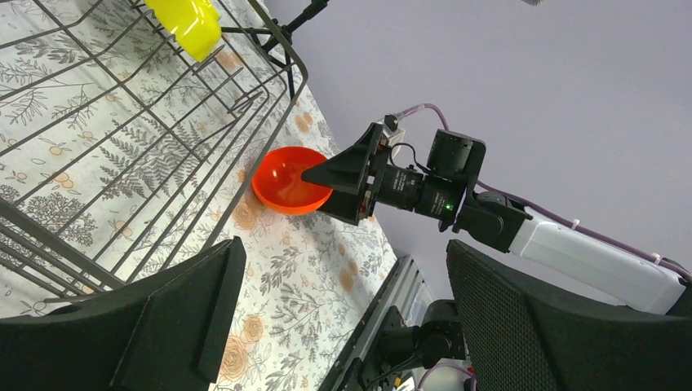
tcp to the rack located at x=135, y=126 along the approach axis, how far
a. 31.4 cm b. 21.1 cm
b
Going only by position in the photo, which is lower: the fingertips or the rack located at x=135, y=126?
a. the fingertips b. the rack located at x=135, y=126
a
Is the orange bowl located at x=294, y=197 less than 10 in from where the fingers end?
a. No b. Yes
a
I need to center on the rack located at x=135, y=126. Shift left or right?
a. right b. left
b
